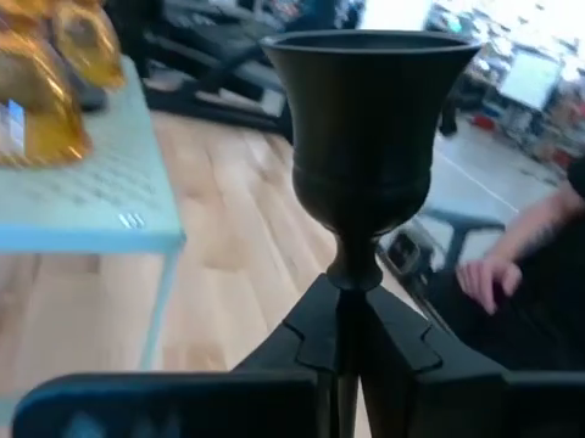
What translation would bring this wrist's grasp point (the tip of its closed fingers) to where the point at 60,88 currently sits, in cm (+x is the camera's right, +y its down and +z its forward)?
(-13.9, -9.1, 10.8)

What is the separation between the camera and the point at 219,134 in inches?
26.30

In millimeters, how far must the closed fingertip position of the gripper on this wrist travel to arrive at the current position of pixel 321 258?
351

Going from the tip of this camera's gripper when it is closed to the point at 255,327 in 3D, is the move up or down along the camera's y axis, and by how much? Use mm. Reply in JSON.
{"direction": "down", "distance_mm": 74}

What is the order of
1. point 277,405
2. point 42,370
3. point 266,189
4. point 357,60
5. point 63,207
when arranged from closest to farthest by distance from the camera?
point 277,405 < point 357,60 < point 63,207 < point 42,370 < point 266,189

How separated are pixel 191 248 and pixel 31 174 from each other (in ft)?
0.695

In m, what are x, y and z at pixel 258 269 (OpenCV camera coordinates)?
(-0.034, 0.052, 0.407)

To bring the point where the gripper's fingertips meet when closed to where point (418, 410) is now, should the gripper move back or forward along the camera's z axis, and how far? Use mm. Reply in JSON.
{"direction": "back", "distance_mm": 53}

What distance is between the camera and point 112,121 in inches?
10.69

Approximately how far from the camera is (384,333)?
0.072 meters

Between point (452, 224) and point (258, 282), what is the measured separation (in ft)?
1.962

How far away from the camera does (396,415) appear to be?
0.216ft

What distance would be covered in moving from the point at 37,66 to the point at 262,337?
0.244 meters

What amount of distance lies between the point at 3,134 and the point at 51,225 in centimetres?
7.1

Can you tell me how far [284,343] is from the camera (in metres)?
0.067

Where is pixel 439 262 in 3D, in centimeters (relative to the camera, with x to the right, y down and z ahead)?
(17.3, 5.1, 45.7)

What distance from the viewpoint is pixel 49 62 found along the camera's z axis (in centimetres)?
21.4

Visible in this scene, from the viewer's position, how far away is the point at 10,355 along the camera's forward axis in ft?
0.846

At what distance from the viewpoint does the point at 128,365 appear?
0.908ft

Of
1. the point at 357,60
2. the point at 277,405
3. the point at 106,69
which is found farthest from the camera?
the point at 106,69

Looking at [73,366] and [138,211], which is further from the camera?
[73,366]

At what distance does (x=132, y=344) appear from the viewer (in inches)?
11.46

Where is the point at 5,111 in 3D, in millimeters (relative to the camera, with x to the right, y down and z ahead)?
(-147, -55, 207)

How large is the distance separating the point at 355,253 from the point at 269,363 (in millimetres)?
36

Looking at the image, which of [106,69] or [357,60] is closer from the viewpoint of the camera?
[357,60]

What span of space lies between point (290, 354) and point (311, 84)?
48 mm
